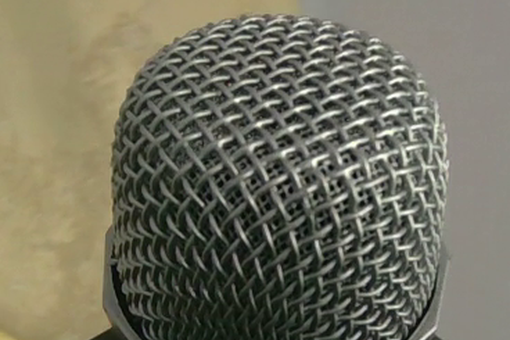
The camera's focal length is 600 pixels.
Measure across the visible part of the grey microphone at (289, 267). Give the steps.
Actual size ≈ 5.1 cm
Endpoints: (107, 264), (444, 270)
Size in the image = √((444 − 107)² + (270 − 264)²) = 337 px
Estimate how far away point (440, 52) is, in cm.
53.4
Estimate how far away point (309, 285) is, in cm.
7.5
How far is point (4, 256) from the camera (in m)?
0.357
